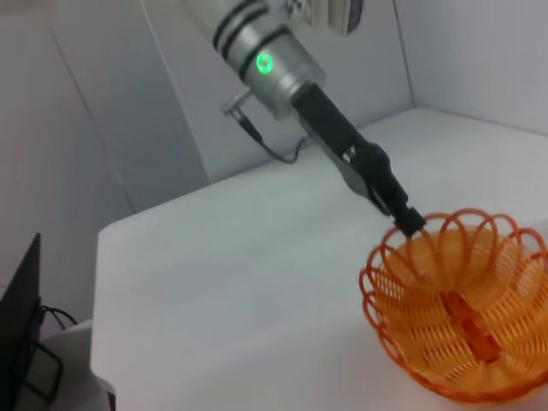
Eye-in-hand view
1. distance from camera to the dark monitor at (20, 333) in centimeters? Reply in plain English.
Looks like 89.4 cm.
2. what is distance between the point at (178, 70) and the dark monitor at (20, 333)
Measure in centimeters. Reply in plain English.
I get 52.4 cm.
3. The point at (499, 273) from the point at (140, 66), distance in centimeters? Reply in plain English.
Estimated: 99.7 cm.
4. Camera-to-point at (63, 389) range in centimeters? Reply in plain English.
It's roughly 92.3 cm from the lens.
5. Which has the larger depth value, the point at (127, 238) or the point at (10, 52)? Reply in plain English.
The point at (10, 52).
